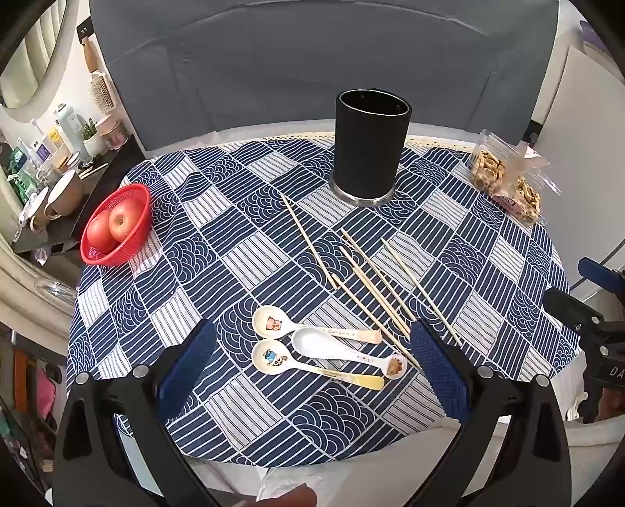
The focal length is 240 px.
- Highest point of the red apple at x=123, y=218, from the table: 3.0 in.
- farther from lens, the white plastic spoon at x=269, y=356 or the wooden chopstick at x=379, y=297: The wooden chopstick.
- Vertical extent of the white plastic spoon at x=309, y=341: 0.6 in.
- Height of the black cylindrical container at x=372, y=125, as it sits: 6.3 in.
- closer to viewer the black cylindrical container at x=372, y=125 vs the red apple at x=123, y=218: The black cylindrical container.
